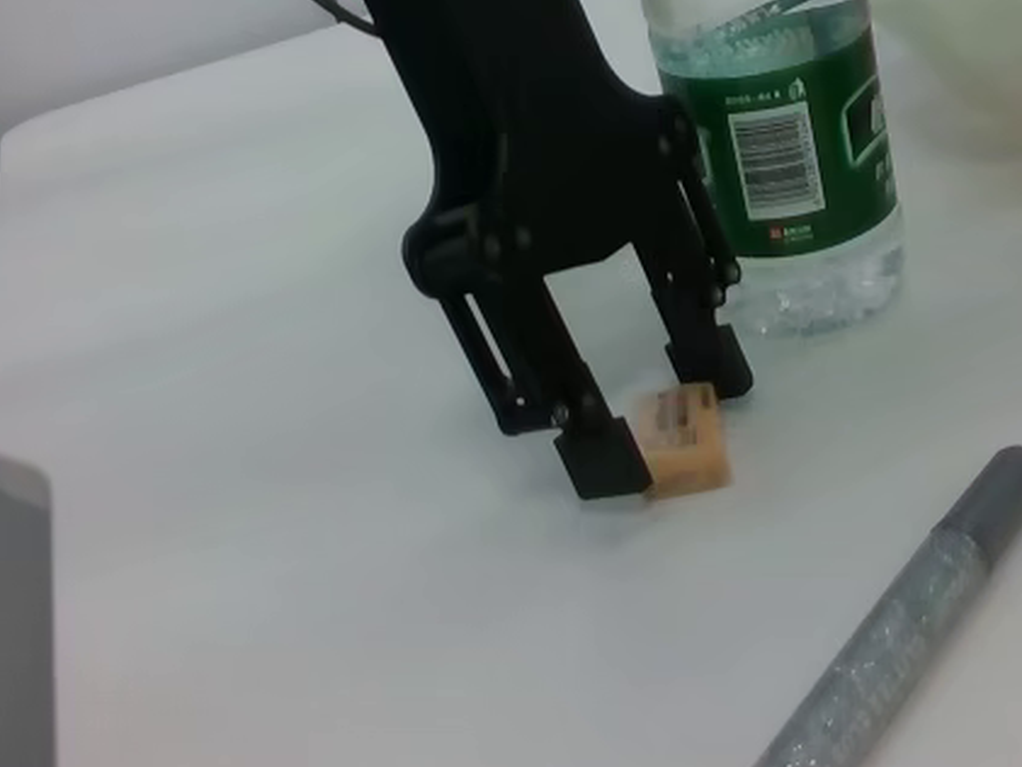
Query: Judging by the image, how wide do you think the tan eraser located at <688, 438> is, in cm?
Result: 2.1 cm
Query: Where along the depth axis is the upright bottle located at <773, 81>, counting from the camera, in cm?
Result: 37.7 cm
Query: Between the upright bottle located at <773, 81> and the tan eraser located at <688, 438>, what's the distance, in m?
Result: 0.094 m
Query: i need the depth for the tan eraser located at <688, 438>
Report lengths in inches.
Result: 14.1 in
